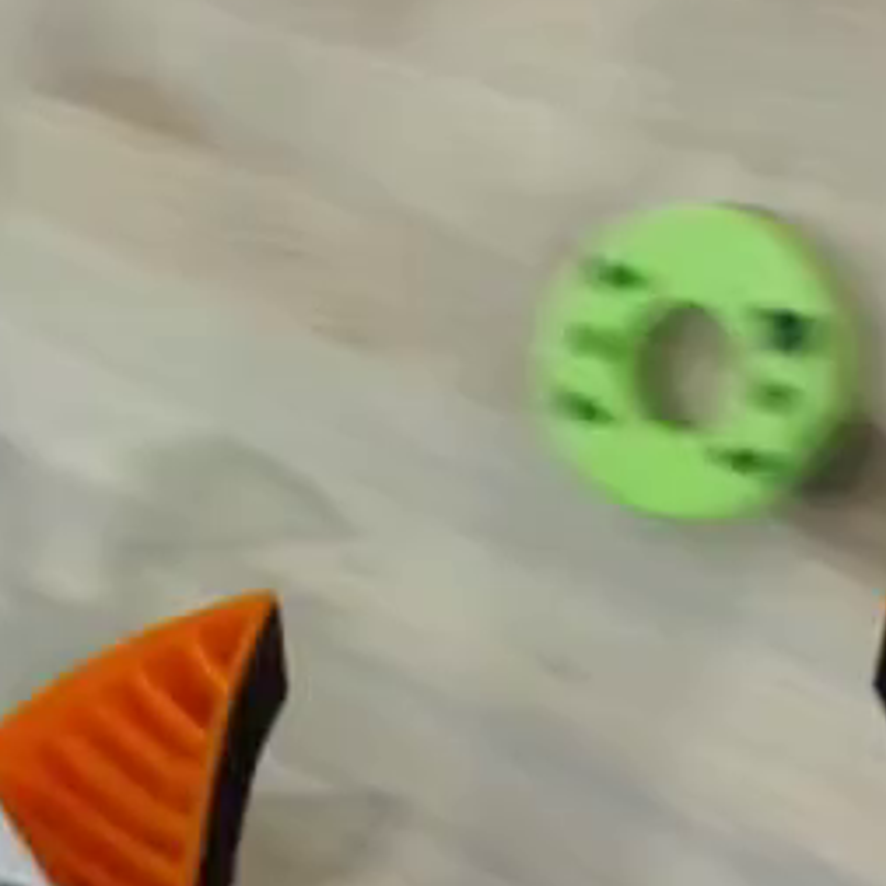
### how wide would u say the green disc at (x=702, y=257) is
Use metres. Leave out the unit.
0.091

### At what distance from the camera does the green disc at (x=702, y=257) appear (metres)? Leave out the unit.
0.345

